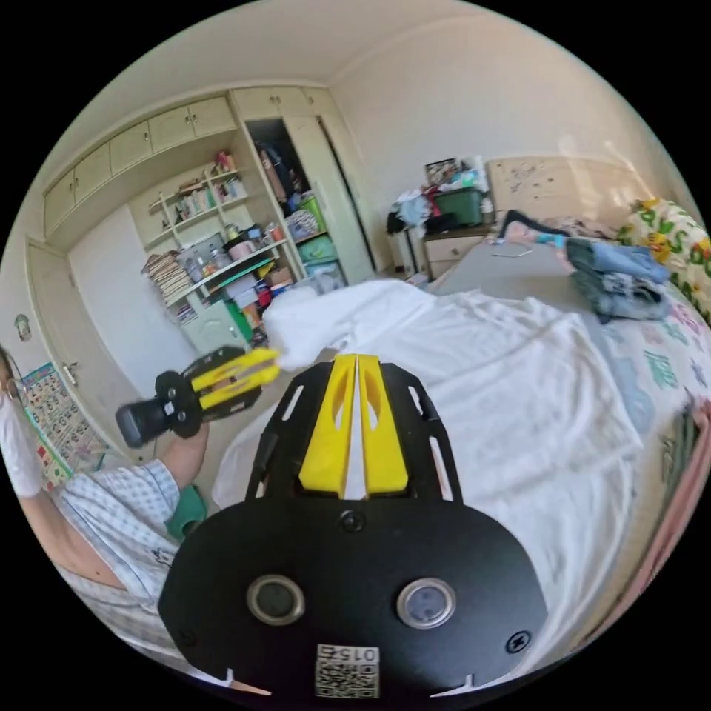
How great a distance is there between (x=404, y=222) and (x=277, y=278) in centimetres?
154.6

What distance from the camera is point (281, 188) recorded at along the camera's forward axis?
183.4cm

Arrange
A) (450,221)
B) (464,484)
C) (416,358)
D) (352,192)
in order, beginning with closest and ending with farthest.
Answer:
(464,484)
(416,358)
(450,221)
(352,192)

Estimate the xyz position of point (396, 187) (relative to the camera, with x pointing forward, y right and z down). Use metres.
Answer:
(2.167, 0.591, -2.275)

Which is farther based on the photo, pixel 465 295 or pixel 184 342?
pixel 184 342

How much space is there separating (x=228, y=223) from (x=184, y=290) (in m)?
1.171

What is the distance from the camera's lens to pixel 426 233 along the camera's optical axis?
1.920 meters

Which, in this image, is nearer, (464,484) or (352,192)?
(464,484)

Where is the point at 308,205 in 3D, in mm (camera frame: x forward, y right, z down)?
(2107, -532, -1884)

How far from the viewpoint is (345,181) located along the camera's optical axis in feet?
7.089

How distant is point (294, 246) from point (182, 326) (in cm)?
149.2

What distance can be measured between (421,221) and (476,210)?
59.8 centimetres

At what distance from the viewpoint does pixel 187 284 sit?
1600 mm

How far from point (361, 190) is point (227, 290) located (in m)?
2.183

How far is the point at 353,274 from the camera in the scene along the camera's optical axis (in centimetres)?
272.4

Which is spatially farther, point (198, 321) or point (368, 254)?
point (368, 254)

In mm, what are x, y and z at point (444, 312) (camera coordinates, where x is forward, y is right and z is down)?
(527, 251, -128)

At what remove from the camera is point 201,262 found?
163.1 centimetres

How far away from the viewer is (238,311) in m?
2.212

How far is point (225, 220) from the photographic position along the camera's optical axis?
1992 millimetres

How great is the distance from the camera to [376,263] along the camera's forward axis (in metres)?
2.823

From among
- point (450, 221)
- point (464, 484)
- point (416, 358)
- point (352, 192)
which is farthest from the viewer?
point (352, 192)

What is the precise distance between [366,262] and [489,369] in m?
2.828
